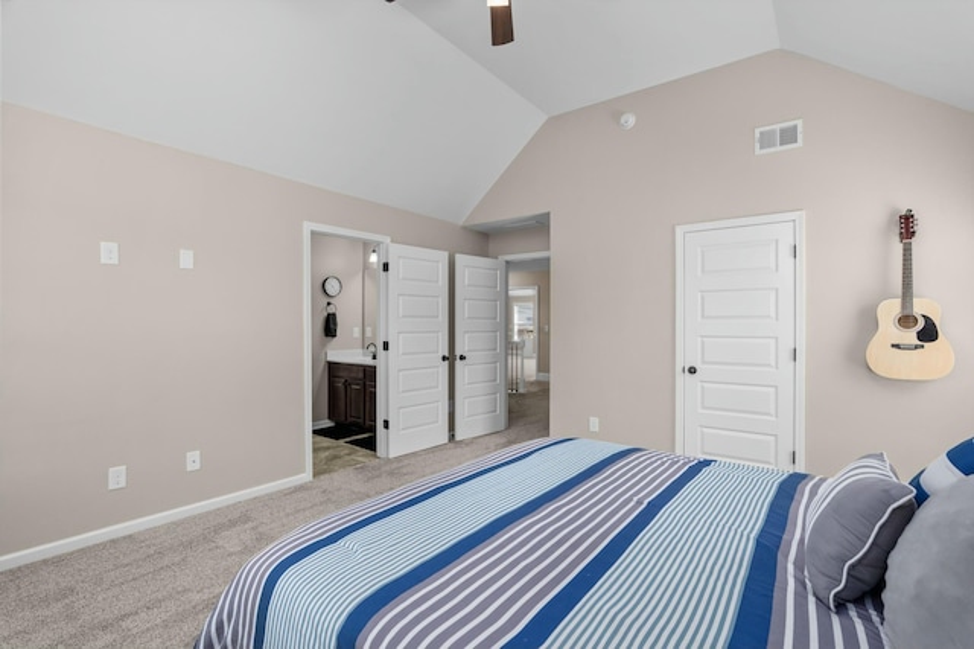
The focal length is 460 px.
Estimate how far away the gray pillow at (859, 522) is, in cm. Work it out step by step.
Edges: (886, 456), (817, 598)
Real size ≈ 35.0 cm
Size in pixels = √((886 − 817)² + (598 − 456)²) = 158 px
Depth = focal length × real size / size in pixels = 460 × 35.0 / 158 = 101.9 cm
